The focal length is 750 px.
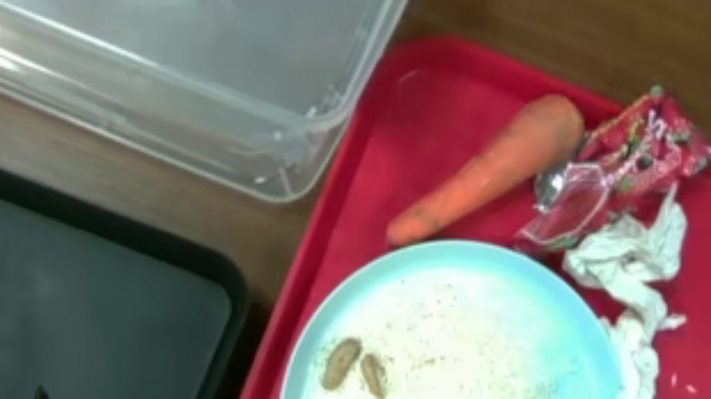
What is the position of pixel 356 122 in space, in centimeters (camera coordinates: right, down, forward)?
(0.1, -4.3, 41.8)

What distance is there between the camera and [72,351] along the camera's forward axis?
1.242 feet

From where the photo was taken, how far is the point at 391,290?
398 millimetres

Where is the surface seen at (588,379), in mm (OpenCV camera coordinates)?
(127, 98, 394)

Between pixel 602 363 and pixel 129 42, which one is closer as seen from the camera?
pixel 602 363

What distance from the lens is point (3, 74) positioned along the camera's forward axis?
411 millimetres

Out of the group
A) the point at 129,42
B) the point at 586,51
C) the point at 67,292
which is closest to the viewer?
the point at 67,292

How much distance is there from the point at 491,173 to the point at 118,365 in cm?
21.6

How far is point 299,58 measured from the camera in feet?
1.425

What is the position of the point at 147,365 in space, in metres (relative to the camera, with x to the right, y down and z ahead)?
(-0.103, 0.083, 0.381)

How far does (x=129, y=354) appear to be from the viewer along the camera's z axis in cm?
38.2

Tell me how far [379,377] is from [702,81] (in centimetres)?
28.5

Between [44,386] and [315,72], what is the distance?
8.52 inches

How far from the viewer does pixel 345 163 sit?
0.413 meters

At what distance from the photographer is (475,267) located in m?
0.400

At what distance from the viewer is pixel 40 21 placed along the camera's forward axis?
12.73 inches

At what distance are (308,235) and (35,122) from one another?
156 millimetres

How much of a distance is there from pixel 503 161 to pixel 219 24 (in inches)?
7.07

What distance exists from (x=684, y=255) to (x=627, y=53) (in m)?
0.134

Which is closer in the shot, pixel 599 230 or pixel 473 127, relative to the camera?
pixel 599 230

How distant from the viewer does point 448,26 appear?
1.491 feet

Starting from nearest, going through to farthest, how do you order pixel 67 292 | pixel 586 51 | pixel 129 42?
pixel 67 292
pixel 129 42
pixel 586 51
